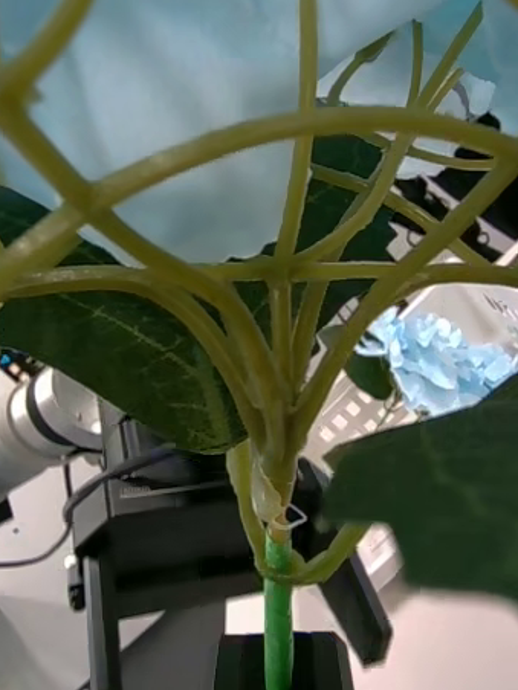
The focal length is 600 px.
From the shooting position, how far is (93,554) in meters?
0.250

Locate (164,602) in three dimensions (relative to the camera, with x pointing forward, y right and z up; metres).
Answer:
(0.255, -0.040, -0.110)

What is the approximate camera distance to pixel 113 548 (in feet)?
0.816

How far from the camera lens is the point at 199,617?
8.407 ft

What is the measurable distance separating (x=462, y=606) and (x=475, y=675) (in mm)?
65

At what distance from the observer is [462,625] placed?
0.499 meters

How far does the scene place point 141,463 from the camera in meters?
0.258

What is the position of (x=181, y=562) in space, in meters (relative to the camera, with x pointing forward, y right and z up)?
(0.258, -0.034, -0.094)

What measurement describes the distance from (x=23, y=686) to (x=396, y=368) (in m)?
3.091

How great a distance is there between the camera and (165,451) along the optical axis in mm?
257

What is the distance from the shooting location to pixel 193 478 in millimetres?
256

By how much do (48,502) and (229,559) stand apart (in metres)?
2.579

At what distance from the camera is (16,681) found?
2.866 m

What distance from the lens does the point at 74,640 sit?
2825 mm

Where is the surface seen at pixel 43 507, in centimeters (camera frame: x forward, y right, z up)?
(261.3, -93.9, -71.0)
